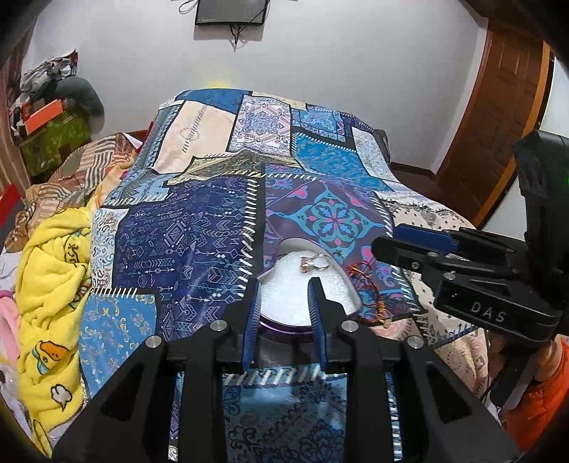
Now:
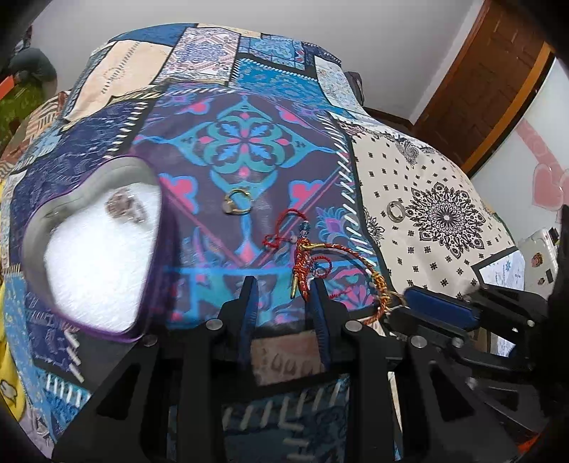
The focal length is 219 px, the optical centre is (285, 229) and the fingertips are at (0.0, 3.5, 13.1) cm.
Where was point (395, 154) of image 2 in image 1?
[420, 220]
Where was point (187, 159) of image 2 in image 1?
[303, 230]
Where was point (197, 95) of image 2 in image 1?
[293, 181]
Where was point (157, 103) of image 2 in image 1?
[266, 184]
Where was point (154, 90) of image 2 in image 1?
[254, 168]
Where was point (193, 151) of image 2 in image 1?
[306, 225]
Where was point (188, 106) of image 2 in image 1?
[293, 191]
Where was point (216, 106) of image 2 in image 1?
[311, 192]
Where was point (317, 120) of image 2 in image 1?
[370, 202]
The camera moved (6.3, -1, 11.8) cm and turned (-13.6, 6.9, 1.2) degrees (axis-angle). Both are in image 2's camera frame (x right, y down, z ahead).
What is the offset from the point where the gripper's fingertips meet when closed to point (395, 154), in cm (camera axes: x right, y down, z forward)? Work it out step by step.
In image 1: (420, 220)
Lens distortion: too large to triangulate
Depth by eye ≈ 23.3 cm
Right of the camera ≈ 13.5 cm
Down from the camera ≈ -9.3 cm
From the fingertips = (right, down, depth) − fingertips = (13.5, -9.3, 23.3) − (0.0, 3.5, 13.1) = (13.5, -12.8, 10.2) cm
If I closed now, would that point be between the fingertips? no
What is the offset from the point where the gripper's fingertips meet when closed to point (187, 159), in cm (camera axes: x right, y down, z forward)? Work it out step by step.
In image 1: (303, 230)
Lens distortion: too large to triangulate
Depth by eye ≈ 14.5 cm
Right of the camera ≈ -7.3 cm
Down from the camera ≈ -5.2 cm
From the fingertips = (right, down, depth) − fingertips = (-7.3, -5.2, 14.5) − (0.0, 3.5, 13.1) = (-7.3, -8.7, 1.4) cm
If I closed now, would that point be between the fingertips? no
